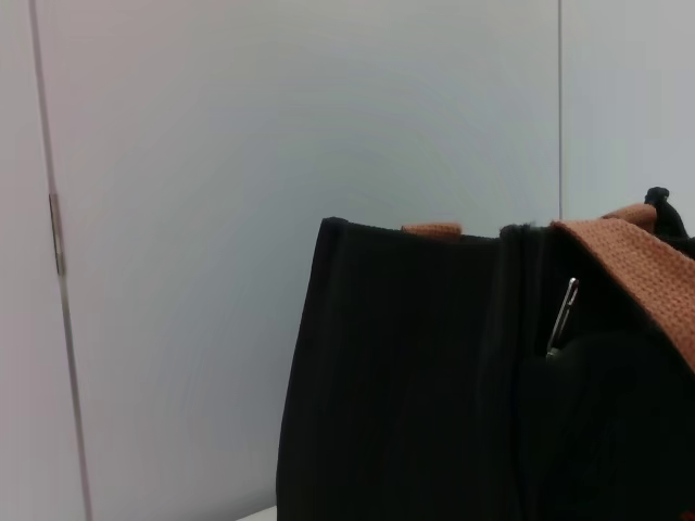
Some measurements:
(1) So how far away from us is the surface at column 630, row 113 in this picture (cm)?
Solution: 61.9
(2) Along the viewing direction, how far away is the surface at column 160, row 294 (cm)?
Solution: 38.8
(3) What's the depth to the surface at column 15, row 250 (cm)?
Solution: 34.3
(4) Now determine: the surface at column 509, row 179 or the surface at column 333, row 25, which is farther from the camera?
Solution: surface at column 509, row 179
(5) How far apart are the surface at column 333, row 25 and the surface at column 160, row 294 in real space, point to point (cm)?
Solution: 20.6
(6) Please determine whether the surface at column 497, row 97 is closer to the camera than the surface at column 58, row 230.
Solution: nope
